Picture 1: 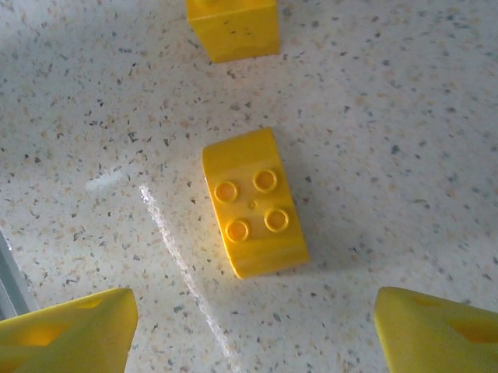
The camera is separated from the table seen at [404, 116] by 13.3 cm.
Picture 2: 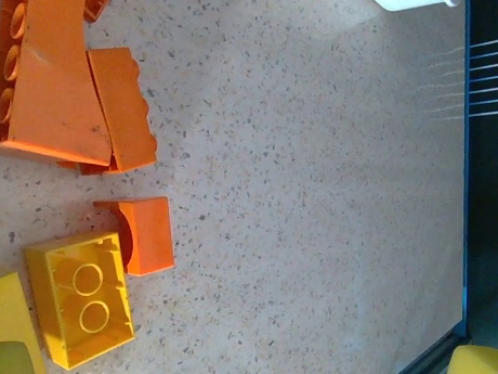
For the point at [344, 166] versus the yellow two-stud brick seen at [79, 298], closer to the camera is the yellow two-stud brick seen at [79, 298].
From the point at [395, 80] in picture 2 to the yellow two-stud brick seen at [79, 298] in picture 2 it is 39.9 cm.
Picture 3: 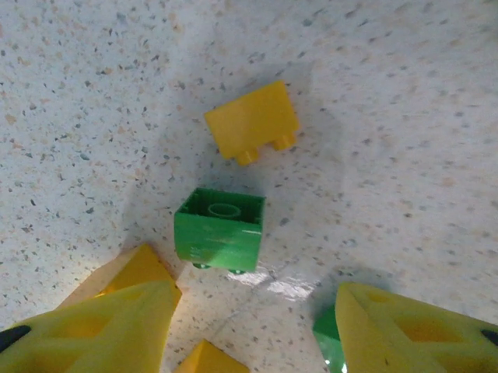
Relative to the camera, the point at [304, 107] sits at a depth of 12.3 cm.
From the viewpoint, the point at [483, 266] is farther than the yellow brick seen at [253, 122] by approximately 2.5 cm.
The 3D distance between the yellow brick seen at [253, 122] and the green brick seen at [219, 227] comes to 4.0 cm.
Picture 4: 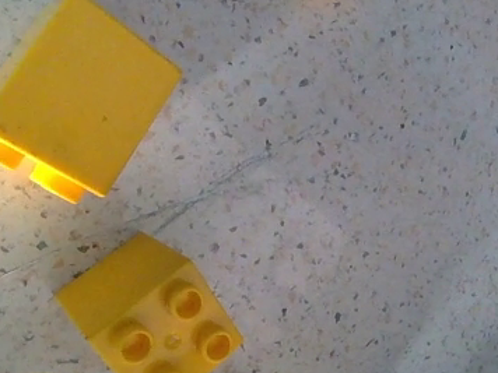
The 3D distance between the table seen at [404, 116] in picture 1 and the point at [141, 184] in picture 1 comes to 12.5 cm.
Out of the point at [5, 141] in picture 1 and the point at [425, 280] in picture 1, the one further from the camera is the point at [5, 141] in picture 1.
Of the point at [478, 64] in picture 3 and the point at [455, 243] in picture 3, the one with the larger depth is the point at [455, 243] in picture 3.
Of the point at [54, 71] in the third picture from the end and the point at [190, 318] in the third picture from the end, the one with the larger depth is the point at [190, 318] in the third picture from the end.
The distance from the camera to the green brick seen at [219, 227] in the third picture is 10.6 cm.
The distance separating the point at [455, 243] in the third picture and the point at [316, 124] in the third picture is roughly 8.3 cm.
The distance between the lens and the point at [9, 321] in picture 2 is 13.3 cm.
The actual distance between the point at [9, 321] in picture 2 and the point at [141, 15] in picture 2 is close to 15.5 cm.
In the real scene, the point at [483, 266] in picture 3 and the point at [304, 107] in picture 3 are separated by 11.0 cm, point to point.
